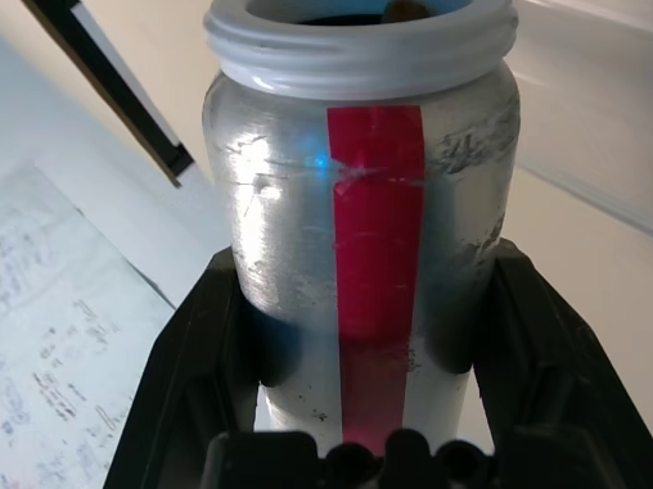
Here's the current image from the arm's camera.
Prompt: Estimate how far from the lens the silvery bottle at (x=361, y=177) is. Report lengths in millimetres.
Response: Depth: 71 millimetres.

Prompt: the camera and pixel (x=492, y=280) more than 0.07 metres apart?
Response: Yep

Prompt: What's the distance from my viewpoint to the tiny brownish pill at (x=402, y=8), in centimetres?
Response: About 8 centimetres.

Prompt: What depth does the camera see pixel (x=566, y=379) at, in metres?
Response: Pixel (x=566, y=379) sits about 0.08 metres away.

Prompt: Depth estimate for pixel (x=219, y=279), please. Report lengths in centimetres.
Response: 10 centimetres from the camera.

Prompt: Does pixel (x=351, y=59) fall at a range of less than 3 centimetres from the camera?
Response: Nope

